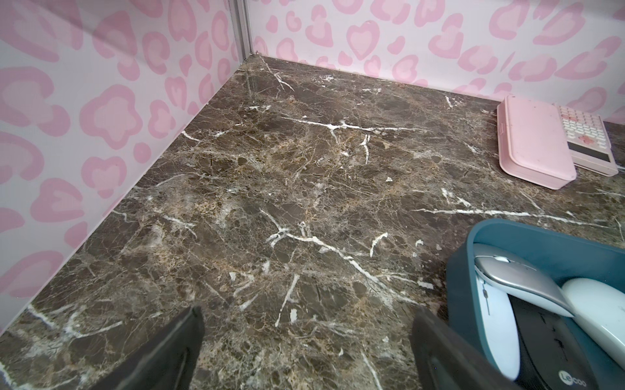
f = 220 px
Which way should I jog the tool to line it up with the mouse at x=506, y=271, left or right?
Right
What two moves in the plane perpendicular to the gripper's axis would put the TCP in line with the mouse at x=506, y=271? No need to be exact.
Right by 0.21 m and down by 0.08 m
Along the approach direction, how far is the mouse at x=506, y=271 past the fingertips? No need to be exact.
0.10 m
